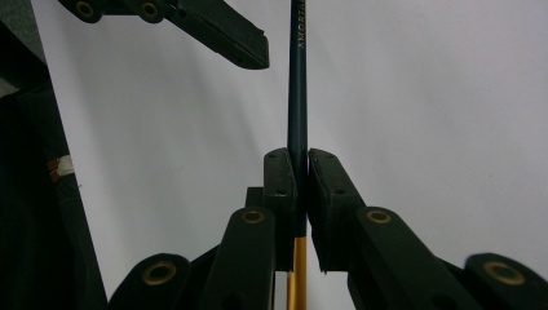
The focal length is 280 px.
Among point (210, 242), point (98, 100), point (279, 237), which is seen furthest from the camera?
point (98, 100)

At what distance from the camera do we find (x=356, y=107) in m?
0.200

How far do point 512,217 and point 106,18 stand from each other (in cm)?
32.7

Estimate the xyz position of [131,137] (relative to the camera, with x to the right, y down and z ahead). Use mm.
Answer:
(-102, -12, 201)

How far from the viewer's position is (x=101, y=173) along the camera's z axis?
19.7 cm

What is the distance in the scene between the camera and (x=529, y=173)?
188 millimetres

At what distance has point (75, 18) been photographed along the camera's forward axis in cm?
22.1

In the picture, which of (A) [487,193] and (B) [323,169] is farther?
(A) [487,193]

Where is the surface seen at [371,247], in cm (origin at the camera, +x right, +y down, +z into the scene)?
(2.1, 2.0, 6.1)

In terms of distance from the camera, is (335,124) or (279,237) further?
(335,124)

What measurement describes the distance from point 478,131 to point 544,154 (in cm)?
4.5

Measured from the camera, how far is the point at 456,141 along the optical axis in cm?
19.3

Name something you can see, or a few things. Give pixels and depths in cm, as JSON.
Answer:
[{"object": "pencil", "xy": [297, 83], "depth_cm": 9.8}]

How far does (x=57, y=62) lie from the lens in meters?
0.214

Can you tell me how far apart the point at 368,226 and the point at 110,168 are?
0.624 feet

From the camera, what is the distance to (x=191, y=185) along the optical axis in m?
0.193

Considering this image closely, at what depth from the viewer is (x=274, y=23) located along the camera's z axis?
0.703ft

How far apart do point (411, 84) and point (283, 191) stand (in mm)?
169
